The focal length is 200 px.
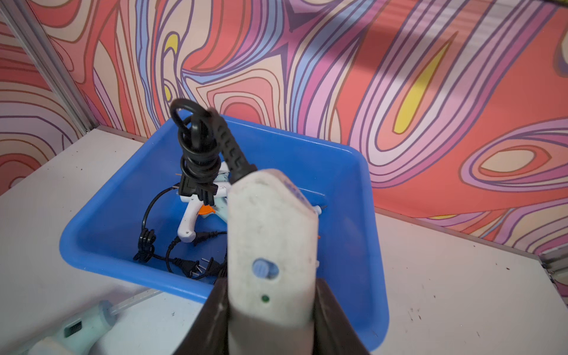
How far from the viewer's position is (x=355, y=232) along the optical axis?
31.4 cm

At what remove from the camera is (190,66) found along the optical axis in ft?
1.309

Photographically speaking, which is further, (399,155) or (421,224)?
(421,224)

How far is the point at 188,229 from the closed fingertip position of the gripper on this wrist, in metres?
0.283

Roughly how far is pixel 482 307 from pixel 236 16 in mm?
650

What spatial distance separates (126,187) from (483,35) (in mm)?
544

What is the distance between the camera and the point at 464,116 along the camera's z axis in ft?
1.087

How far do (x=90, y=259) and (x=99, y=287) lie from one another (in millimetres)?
135

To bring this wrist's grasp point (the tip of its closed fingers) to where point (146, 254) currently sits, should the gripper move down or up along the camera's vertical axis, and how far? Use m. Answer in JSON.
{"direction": "down", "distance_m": 0.068}

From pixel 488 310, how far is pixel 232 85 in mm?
628

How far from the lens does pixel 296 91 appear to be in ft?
1.243

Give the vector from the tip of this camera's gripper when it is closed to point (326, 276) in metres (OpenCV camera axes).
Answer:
(0.088, 0.108, 0.245)

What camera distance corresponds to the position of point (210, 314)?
0.064 metres

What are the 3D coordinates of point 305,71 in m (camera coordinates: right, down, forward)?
(0.054, -0.175, 0.352)

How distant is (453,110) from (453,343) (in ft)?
1.179

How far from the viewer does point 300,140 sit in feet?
1.351

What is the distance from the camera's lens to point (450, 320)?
34.7cm

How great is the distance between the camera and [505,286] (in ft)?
1.308

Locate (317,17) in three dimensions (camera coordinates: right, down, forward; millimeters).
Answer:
(65, -224, 298)

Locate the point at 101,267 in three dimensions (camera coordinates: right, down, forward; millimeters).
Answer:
(-193, 95, 223)

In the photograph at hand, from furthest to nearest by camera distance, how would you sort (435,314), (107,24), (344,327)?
(107,24) > (435,314) > (344,327)

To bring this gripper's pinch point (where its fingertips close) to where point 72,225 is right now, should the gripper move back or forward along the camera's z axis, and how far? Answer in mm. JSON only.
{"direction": "forward", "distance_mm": 149}

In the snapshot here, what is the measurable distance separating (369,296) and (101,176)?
55.3 cm

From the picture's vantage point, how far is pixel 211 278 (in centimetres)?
33.4

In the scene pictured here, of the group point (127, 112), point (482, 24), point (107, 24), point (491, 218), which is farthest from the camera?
point (127, 112)

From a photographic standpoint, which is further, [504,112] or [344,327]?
[504,112]

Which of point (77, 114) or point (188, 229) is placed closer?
point (188, 229)
